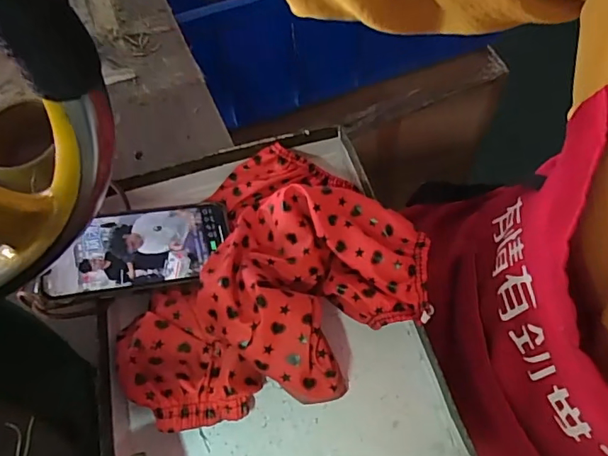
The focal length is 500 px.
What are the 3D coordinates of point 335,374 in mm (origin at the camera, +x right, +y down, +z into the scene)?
(21, 99, 340)

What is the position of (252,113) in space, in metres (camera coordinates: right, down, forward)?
(-0.087, -0.194, 0.853)

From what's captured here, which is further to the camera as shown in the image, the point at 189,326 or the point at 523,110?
the point at 523,110

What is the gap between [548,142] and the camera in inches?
42.94

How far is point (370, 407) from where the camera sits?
36.2 cm

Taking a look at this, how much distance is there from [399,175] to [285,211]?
73.1 centimetres

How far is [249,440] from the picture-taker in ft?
1.180

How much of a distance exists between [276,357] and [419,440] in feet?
0.393

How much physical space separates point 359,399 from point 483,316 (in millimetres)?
123

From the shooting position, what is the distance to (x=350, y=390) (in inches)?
14.51

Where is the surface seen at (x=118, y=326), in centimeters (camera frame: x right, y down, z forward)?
(-15.6, 8.3, 42.2)

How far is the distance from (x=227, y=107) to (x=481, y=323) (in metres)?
0.560

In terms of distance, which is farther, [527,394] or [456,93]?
[456,93]

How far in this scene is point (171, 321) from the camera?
37.4 centimetres

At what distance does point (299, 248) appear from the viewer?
0.374 m

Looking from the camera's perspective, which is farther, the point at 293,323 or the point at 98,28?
the point at 98,28

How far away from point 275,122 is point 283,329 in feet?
1.806

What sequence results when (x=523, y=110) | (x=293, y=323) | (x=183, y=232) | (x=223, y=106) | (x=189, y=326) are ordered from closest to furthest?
(x=293, y=323), (x=189, y=326), (x=183, y=232), (x=223, y=106), (x=523, y=110)

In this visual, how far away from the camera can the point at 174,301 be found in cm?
38.7

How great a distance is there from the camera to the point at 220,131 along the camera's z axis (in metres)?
0.508

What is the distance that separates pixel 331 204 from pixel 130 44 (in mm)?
343

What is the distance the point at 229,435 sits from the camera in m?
0.362

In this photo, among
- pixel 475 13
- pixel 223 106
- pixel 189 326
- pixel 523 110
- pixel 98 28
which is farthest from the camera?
pixel 523 110
